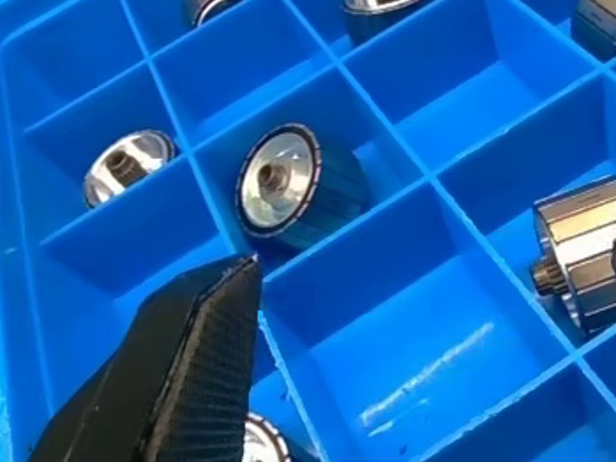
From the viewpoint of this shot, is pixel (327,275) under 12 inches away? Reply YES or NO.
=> YES
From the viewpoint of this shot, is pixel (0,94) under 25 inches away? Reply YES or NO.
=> YES
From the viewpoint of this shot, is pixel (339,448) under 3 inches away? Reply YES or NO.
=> NO
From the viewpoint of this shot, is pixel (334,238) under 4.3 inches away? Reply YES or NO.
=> NO
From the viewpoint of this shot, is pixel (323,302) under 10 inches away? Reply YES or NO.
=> YES
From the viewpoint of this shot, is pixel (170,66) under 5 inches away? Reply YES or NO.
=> NO
